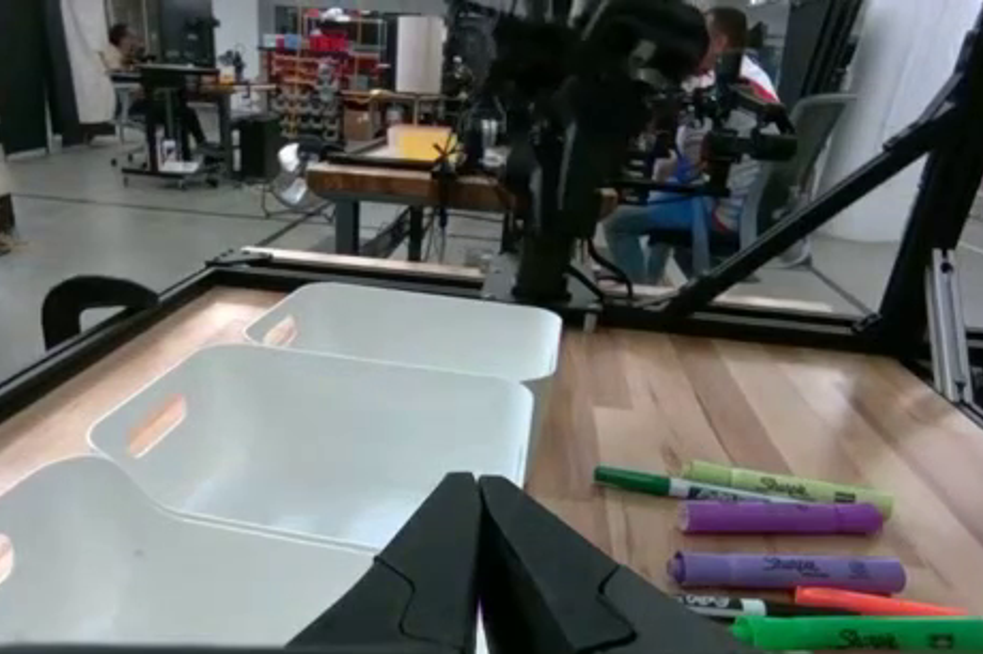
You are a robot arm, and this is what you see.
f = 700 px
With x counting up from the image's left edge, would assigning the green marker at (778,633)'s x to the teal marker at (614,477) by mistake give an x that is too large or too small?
too large
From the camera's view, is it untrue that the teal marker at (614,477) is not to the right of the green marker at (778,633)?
no
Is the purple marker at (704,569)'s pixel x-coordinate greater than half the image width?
yes
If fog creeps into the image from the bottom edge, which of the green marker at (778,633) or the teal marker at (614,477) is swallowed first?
the green marker
